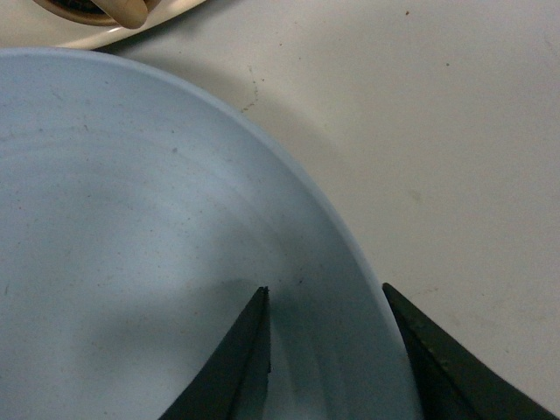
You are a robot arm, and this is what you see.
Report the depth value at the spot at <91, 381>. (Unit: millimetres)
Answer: 103 mm
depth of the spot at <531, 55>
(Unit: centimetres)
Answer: 11.9 cm
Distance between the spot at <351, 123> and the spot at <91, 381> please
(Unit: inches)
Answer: 4.6 in
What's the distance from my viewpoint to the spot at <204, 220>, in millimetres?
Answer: 108 mm
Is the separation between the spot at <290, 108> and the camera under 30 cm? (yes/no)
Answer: Yes
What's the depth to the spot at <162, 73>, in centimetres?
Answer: 9.4 cm
